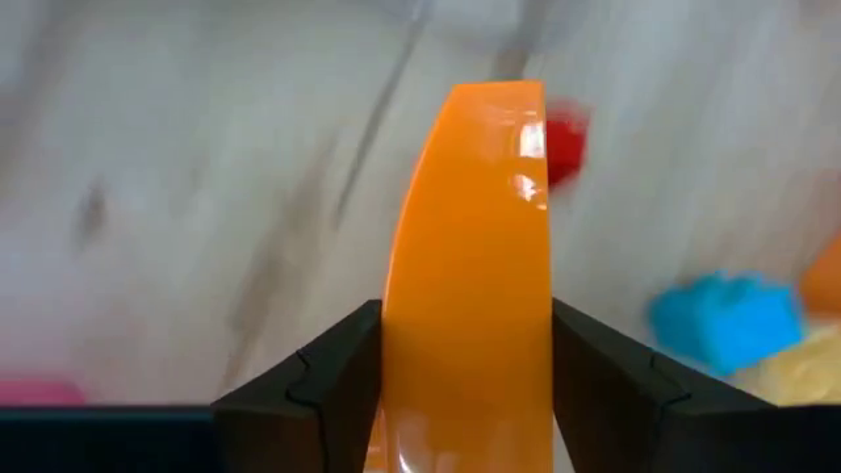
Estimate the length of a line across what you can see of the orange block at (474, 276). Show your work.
True size ≈ 3.4 cm
Edges: (388, 278), (548, 276)
Apparent size = √((548 - 388)² + (278 - 276)²) = 160 px
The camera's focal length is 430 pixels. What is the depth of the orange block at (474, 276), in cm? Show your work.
Depth = focal length × true size / apparent size = 430 × 3.4 / 160 = 9.1 cm
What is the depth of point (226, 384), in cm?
15.7
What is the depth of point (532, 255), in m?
0.090
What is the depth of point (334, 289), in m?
0.161
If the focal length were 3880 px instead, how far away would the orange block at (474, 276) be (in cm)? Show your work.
Depth = focal length × true size / apparent size = 3880 × 3.4 / 160 = 82.5 cm
